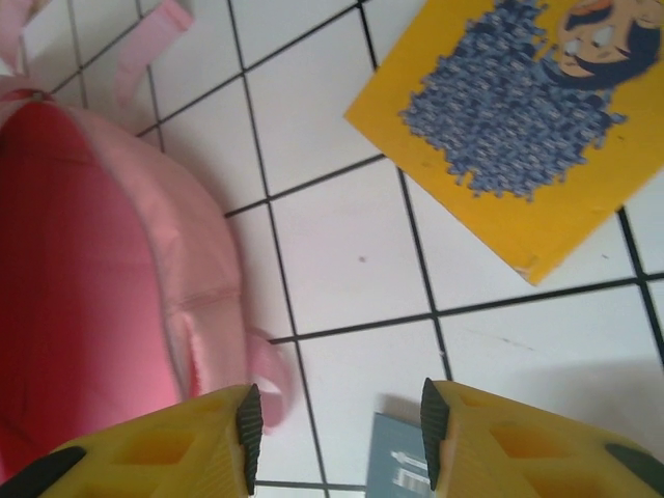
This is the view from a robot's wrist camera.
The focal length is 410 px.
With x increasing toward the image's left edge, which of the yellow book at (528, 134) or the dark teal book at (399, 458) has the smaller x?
the yellow book
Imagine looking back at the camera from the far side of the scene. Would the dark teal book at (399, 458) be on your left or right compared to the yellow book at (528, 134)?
right
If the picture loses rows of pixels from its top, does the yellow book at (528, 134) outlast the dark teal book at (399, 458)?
no
